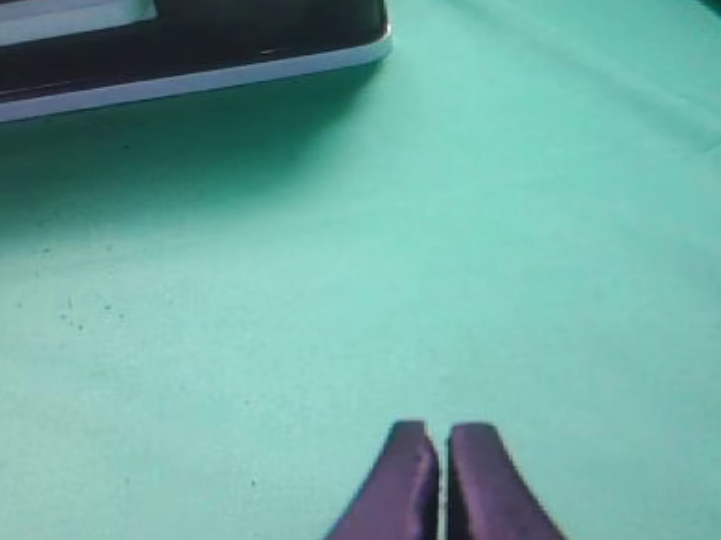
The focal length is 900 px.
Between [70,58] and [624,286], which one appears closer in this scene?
[624,286]

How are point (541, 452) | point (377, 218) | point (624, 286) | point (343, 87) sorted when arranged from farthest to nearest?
point (343, 87) → point (377, 218) → point (624, 286) → point (541, 452)

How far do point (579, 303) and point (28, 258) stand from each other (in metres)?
0.24

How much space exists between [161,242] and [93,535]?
142mm

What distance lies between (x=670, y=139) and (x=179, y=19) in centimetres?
25.5

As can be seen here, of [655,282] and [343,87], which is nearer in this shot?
[655,282]

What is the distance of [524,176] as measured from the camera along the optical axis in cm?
38.8

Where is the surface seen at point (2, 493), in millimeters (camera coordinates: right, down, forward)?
(-116, 72, 315)

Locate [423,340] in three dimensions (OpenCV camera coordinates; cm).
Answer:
(2.3, 2.5, 32.9)

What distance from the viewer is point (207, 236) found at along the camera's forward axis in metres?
0.40

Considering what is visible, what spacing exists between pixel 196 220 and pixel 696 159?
220 millimetres

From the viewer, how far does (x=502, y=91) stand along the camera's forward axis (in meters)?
0.44

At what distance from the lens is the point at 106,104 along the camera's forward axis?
19.70 inches

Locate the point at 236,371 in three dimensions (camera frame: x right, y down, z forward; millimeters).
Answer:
(-44, 36, 335)

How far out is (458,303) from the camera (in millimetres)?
340

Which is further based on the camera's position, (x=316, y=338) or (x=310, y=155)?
(x=310, y=155)

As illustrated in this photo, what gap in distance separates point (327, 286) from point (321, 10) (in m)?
0.18

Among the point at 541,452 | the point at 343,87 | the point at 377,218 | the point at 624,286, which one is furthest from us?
the point at 343,87

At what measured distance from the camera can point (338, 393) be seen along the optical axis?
31.9cm

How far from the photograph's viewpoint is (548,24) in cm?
48.3

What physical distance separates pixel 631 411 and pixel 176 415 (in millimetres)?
155

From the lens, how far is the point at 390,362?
0.32 meters

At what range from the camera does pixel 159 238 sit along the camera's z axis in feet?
1.32
